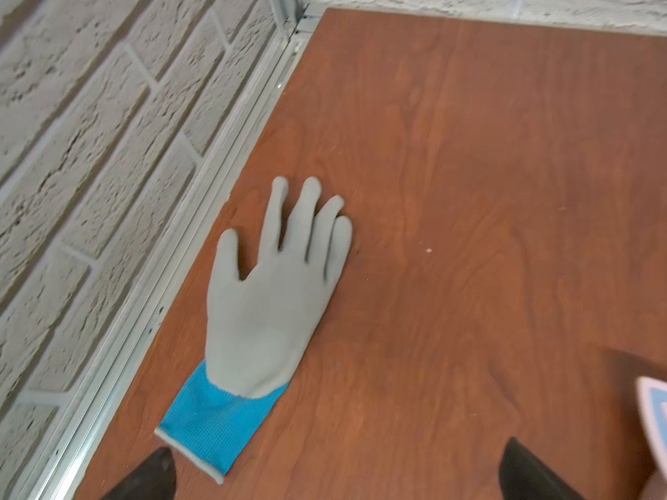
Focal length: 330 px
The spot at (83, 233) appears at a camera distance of 28.9 cm.
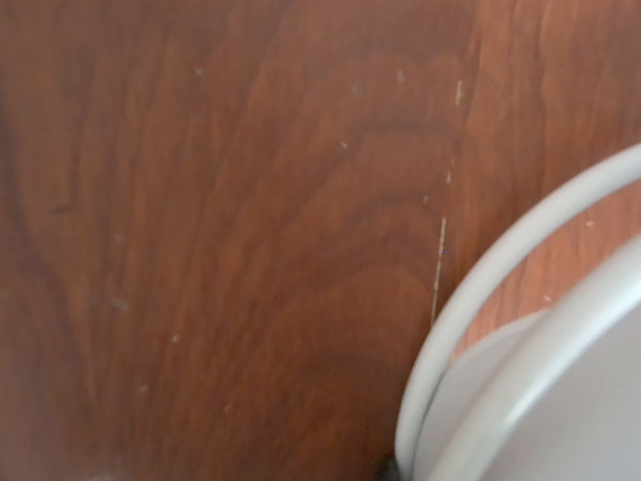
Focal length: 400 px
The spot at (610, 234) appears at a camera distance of 8.8 cm.
